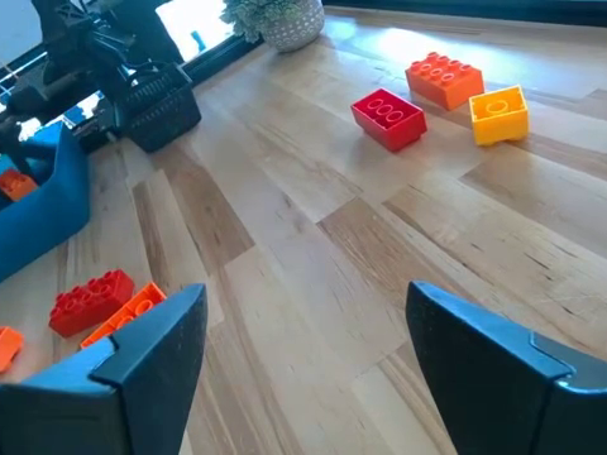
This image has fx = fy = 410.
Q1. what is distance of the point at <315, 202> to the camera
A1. The camera is 0.320 metres from the point at <315, 202>.

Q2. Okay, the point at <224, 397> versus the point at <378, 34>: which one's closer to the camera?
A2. Looks like the point at <224, 397>.

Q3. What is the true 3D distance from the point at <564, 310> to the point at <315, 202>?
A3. Looks like 0.176 metres.

